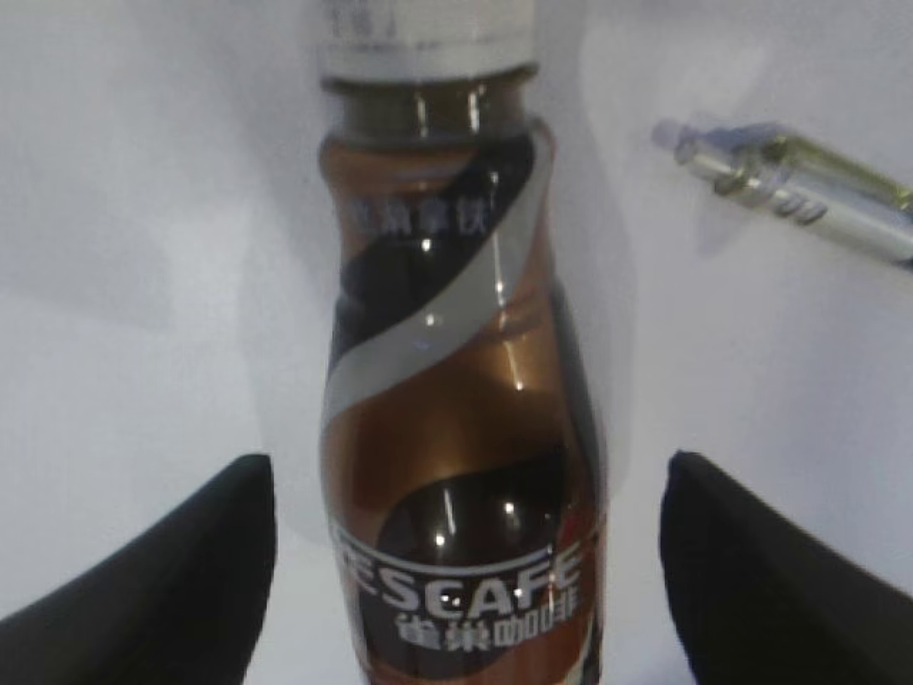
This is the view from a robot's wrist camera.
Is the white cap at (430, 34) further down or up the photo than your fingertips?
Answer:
Up
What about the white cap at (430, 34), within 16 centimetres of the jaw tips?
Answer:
Yes
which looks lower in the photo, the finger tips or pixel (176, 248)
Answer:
The finger tips
